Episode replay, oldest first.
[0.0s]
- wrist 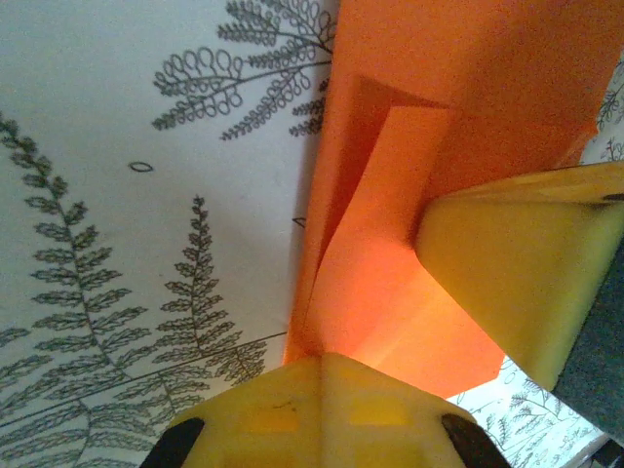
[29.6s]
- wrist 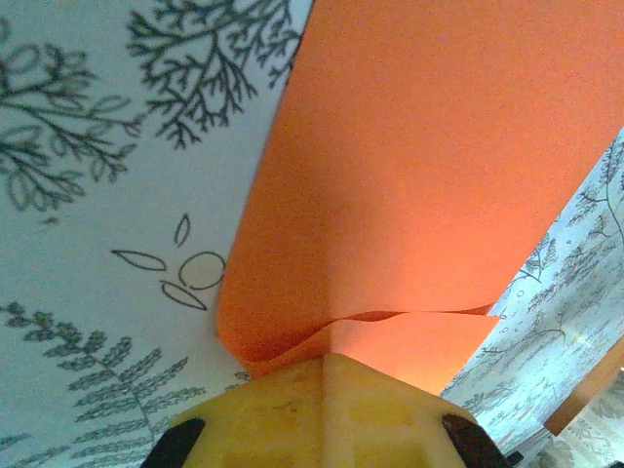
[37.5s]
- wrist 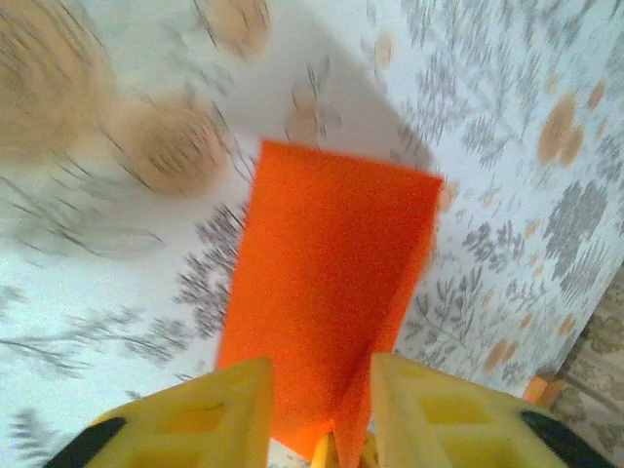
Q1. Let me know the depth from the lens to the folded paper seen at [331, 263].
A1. 15.9 cm.

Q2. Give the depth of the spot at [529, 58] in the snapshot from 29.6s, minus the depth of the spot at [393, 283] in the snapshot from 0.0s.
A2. -2.2 cm.

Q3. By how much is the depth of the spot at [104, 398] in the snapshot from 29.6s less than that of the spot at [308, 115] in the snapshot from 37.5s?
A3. 6.8 cm.

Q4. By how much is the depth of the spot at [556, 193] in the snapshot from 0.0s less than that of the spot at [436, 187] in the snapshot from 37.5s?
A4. 11.4 cm.

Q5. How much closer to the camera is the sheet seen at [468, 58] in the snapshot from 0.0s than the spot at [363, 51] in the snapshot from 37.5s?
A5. 5.3 cm.

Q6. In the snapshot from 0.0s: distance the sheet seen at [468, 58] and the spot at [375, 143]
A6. 2.8 cm.

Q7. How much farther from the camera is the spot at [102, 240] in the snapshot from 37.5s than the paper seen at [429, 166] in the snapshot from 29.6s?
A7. 3.1 cm.

